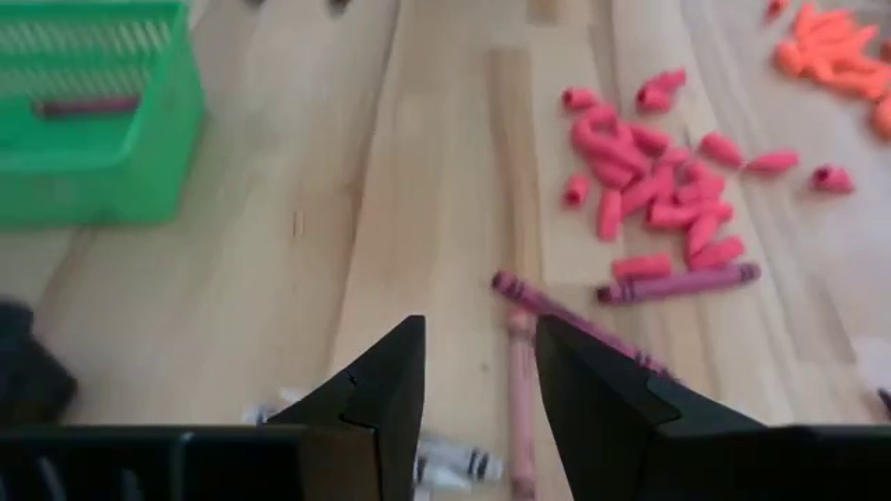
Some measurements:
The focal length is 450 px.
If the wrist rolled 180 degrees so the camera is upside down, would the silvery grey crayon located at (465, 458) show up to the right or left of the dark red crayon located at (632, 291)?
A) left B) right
B
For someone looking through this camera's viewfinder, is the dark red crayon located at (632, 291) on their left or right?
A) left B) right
B
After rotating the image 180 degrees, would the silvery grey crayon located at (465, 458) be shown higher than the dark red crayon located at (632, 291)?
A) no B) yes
B
